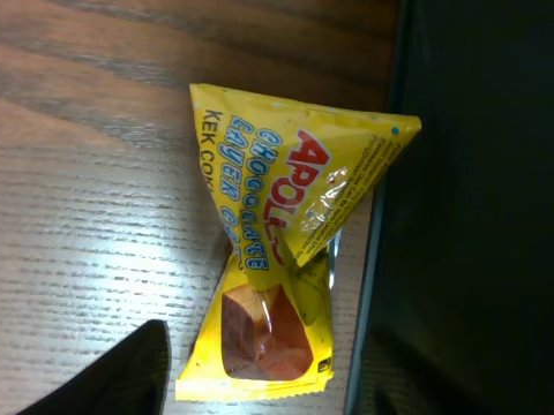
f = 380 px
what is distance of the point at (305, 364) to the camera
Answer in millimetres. 101
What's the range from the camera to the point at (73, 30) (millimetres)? 106
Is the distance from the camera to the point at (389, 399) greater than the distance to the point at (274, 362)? no
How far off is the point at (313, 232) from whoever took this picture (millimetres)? 97
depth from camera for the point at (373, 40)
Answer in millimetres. 116
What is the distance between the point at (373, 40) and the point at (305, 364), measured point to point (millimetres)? 98
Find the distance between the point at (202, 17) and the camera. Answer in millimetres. 109
